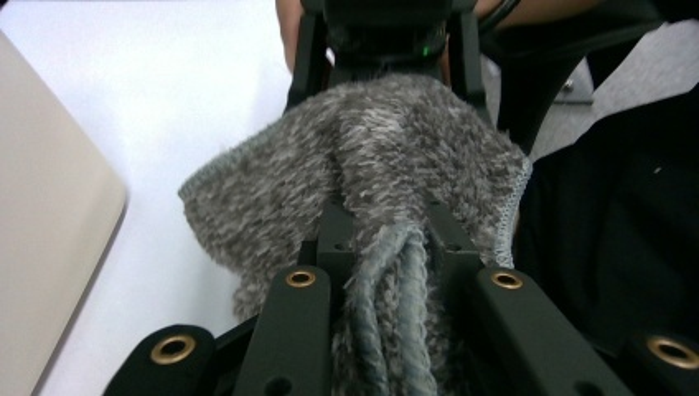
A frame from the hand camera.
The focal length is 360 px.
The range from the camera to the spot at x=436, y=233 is 84 millimeters.
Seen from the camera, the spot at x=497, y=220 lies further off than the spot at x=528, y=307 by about 38 millimeters.
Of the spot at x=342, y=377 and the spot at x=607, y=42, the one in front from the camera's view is the spot at x=342, y=377.
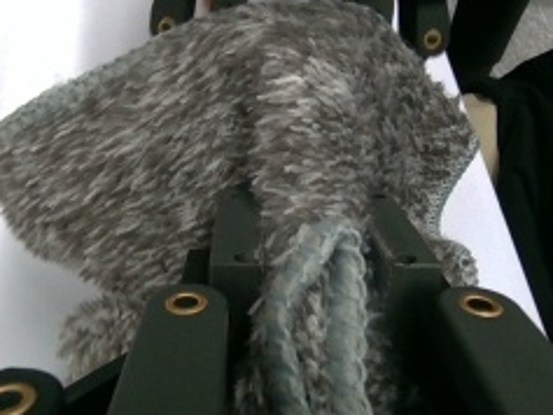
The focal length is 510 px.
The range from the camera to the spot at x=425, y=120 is 108 millimeters.
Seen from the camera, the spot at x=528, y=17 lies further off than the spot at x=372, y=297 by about 1144 millimeters.
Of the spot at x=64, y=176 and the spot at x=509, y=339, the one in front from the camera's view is the spot at x=509, y=339.
